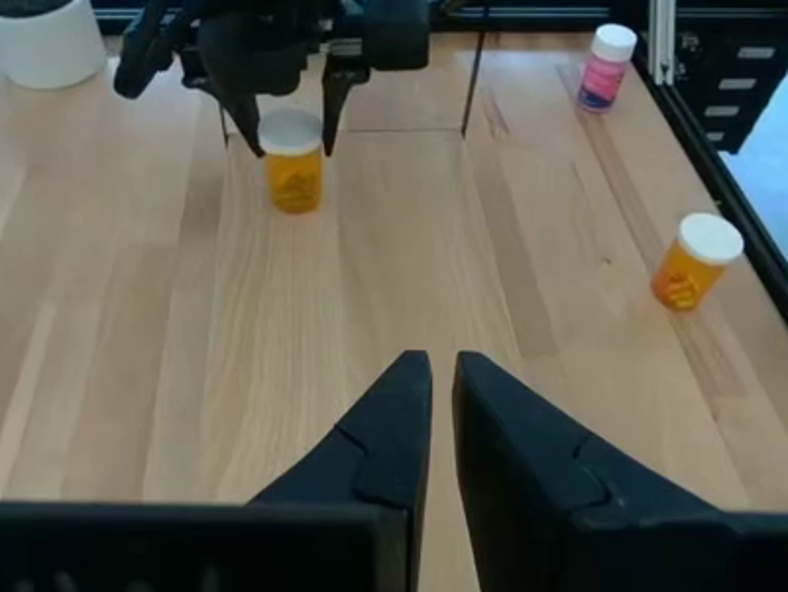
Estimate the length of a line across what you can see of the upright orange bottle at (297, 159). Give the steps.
True size ≈ 3.9 cm
Edges: (266, 163), (323, 157)
Size in pixels = √((323 - 266)² + (163 - 157)²) = 57 px
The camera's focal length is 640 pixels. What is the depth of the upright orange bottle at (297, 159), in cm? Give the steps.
Distance = focal length · true size / size in pixels = 640 · 3.9 / 57 = 43.8 cm
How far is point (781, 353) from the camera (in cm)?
47.9
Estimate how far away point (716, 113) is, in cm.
83.6
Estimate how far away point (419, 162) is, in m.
0.526
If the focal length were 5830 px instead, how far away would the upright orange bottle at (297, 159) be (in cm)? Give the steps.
Distance = focal length · true size / size in pixels = 5830 · 3.9 / 57 = 398.9 cm
